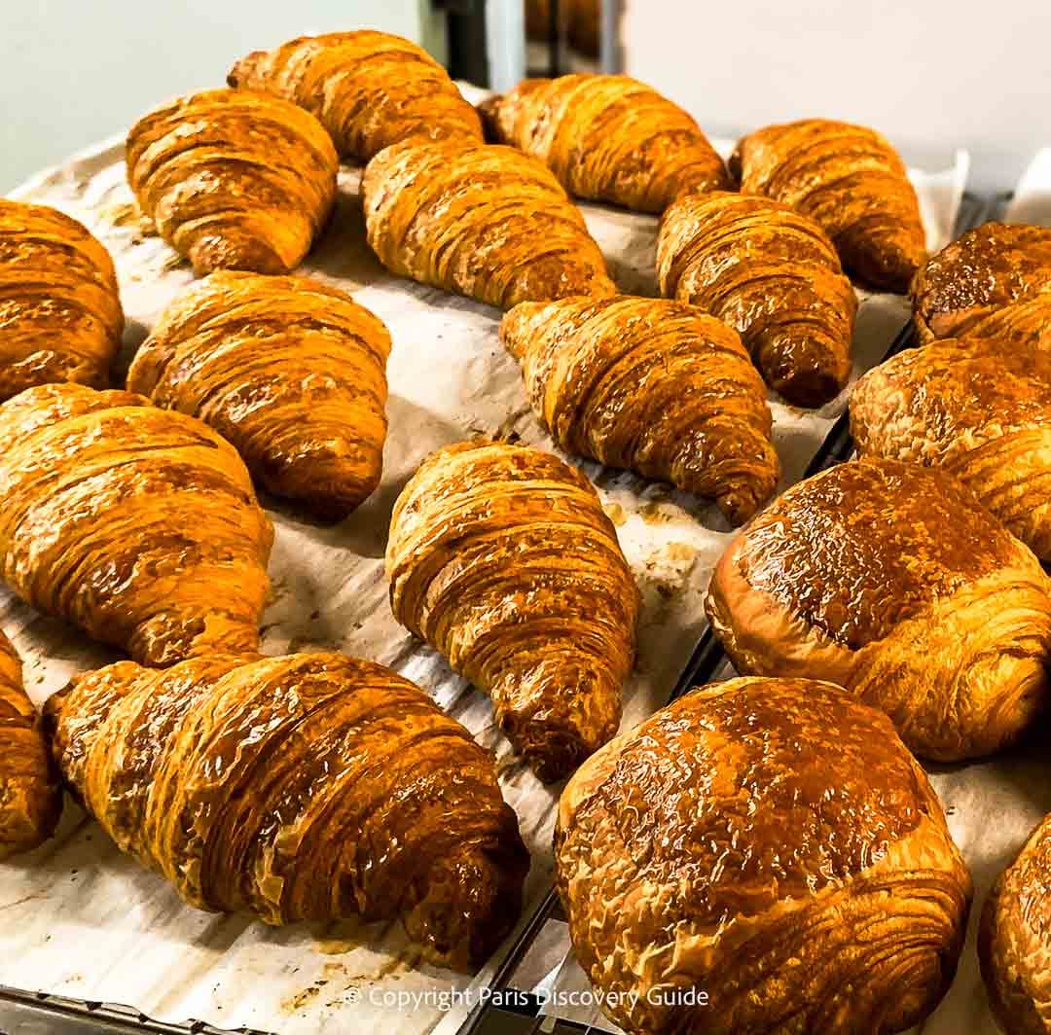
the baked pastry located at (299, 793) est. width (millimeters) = 72
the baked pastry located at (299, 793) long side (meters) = 0.135
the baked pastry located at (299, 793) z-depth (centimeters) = 53.3
